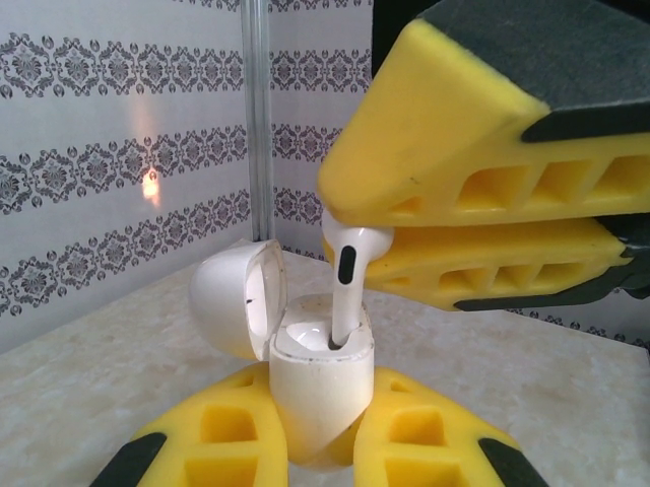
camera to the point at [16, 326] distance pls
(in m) 0.523m, roughly.
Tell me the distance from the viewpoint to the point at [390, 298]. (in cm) Somewhere near 64.1cm.
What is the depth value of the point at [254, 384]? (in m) The point at [254, 384] sits about 0.078m away.
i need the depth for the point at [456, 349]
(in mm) 522mm or so.
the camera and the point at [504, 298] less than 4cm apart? no
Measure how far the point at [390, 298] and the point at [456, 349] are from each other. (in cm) Around 14.5cm, point to point.
